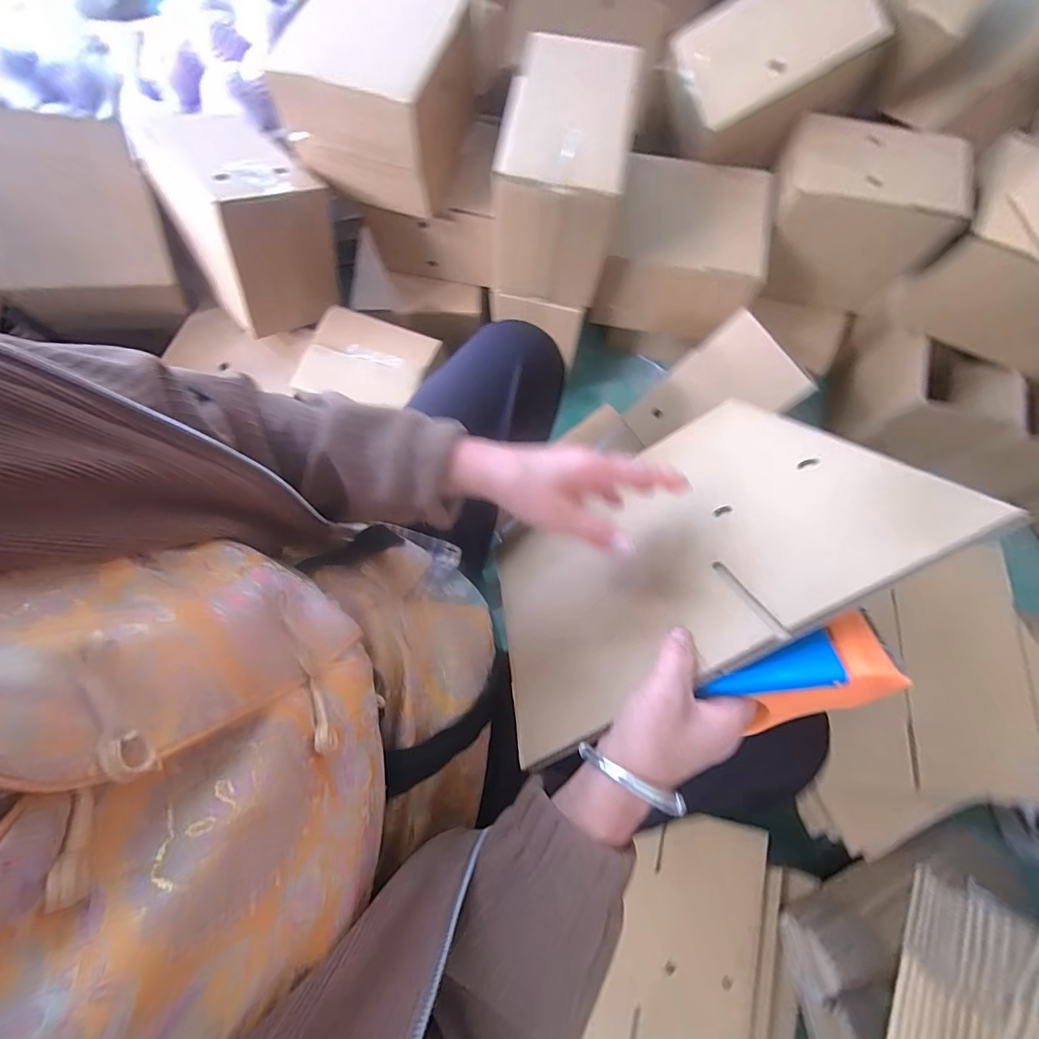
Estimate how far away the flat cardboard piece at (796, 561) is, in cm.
41.9
